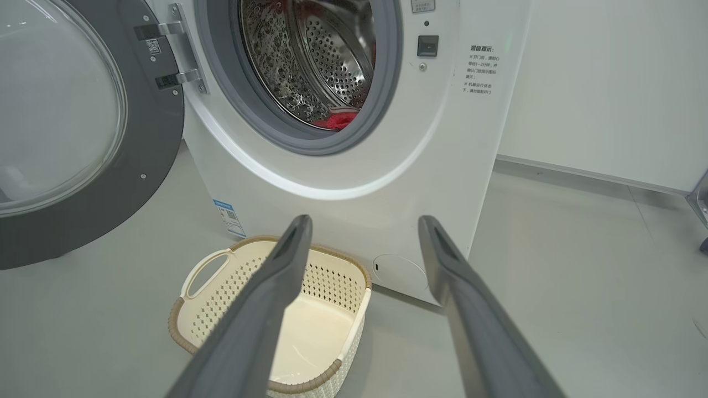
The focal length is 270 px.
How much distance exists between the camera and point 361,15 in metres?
0.630

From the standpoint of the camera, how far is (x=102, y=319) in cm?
55.6

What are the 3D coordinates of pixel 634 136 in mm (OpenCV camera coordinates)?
(722, -207, 669)

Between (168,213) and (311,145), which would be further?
(168,213)

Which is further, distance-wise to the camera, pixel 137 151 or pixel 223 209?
pixel 223 209

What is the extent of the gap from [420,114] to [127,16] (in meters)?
0.415

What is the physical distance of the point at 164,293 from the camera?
1.982 feet

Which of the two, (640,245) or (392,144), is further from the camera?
(640,245)

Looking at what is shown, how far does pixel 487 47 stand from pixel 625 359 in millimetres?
573

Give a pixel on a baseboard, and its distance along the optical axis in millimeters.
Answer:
[581, 173], 794 millimeters

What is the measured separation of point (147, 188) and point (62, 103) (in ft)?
0.491

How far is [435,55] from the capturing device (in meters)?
0.294

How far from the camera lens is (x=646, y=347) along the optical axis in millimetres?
460

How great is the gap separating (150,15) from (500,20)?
461 millimetres

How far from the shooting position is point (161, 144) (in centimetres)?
43.1

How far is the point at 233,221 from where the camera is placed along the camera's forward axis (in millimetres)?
654

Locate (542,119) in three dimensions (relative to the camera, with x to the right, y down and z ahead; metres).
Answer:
(0.524, -0.271, 0.746)

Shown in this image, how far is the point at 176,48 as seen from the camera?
41.6 cm
